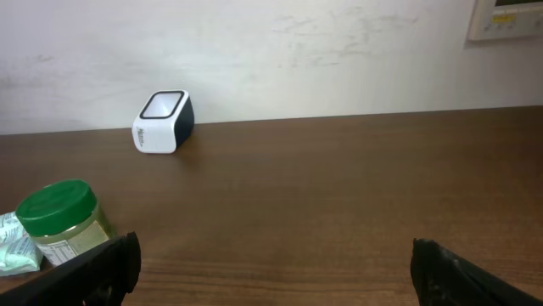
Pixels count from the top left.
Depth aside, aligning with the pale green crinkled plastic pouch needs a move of 25.8 cm left and 14.5 cm down.
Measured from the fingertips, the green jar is 26.8 cm away.
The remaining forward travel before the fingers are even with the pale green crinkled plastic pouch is 13.9 cm.
